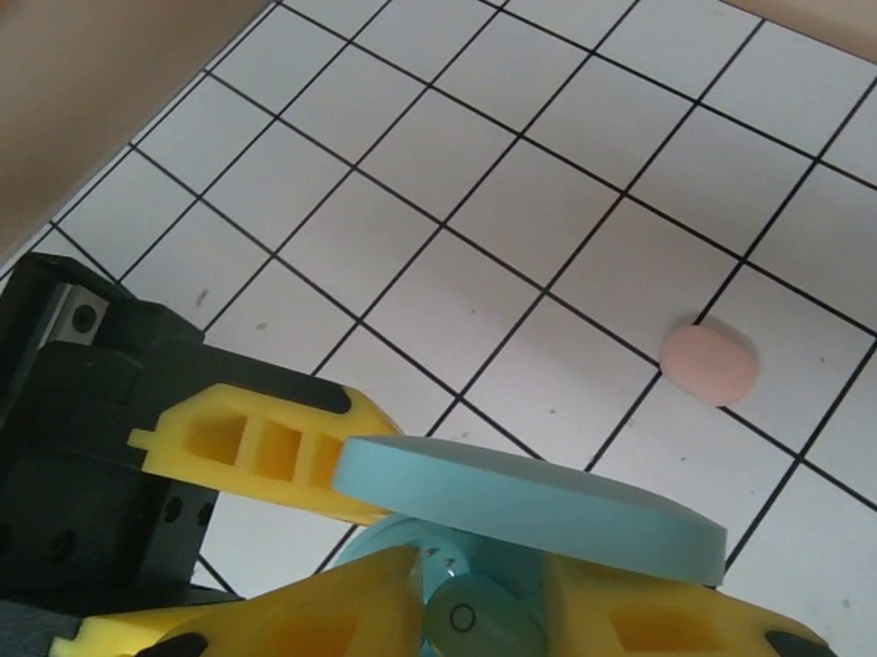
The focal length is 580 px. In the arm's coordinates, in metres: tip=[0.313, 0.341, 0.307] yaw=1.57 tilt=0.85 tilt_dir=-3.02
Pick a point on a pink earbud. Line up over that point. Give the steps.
Pink earbud: pixel (709, 363)
Where the gripper would land: (481, 574)
Offset right in the picture ~ 0.114 m
Offset up in the picture ~ 0.129 m
Picture right, in the arm's axes = (cos(yaw), sin(yaw)) = (cos(1.57), sin(1.57)) = (0.001, 1.000)
Picture up, in the arm's axes = (-sin(yaw), cos(yaw)) = (-1.000, 0.001)
Move = offset right * picture right + offset up * picture up = 0.114 * (0.001, 1.000) + 0.129 * (-1.000, 0.001) = (-0.129, 0.114) m
New position = tip + move = (0.313, 0.341) + (-0.129, 0.114) = (0.184, 0.455) m
Length of the move = sqrt((-0.129)**2 + 0.114**2) = 0.172 m
Lined up before moving (within 0.02 m)? 0.172 >= 0.02, so no
